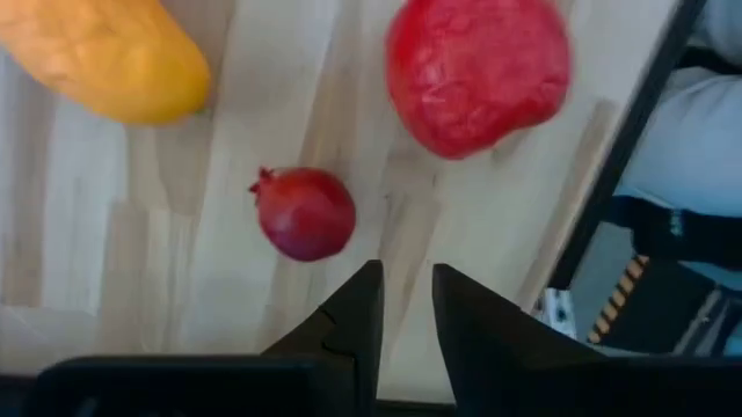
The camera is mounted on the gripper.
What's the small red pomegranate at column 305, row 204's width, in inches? 1.8 in
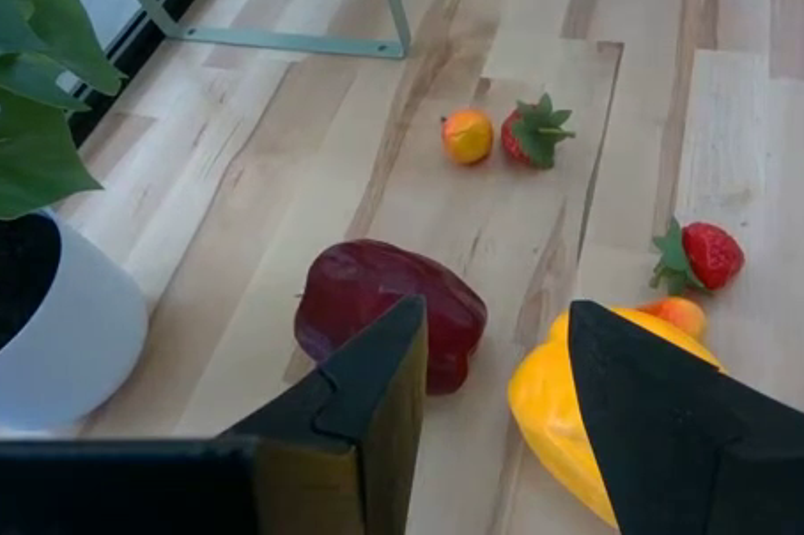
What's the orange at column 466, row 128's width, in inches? 1.1 in
